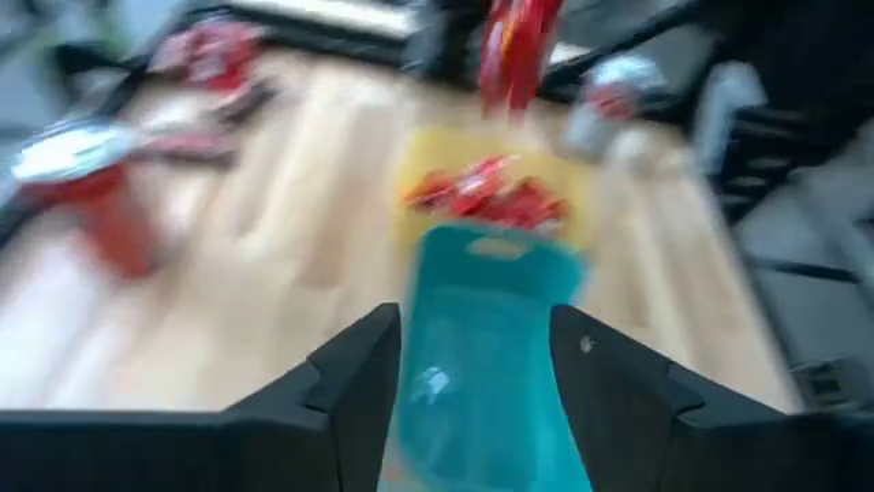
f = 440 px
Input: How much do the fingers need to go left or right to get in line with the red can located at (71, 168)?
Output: left 9.9 in
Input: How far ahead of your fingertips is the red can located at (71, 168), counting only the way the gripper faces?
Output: 7.5 in
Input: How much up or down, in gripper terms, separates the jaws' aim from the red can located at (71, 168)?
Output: up 0.3 in
